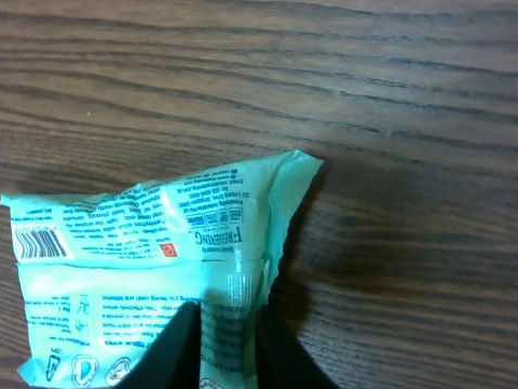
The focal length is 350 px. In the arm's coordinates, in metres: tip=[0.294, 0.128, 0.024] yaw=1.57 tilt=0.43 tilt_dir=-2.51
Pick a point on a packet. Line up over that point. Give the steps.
Packet: at (163, 244)
Spot straight below the gripper: (232, 317)
Offset right in the picture: about -0.025 m
Offset up in the picture: about 0.017 m
Picture right, in the arm's axes = (cos(yaw), sin(yaw)) = (cos(1.57), sin(1.57)) = (0.001, 1.000)
Picture up, in the arm's axes = (-sin(yaw), cos(yaw)) = (-1.000, 0.001)
Move = offset right * picture right + offset up * picture up = -0.025 * (0.001, 1.000) + 0.017 * (-1.000, 0.001) = (-0.017, -0.025) m
New position = tip + move = (0.294, 0.128) + (-0.017, -0.025) = (0.277, 0.103) m
Distance to move = sqrt((-0.017)^2 + (-0.025)^2) = 0.030 m
Lined up already (within 0.02 m)? 0.030 >= 0.02, so no
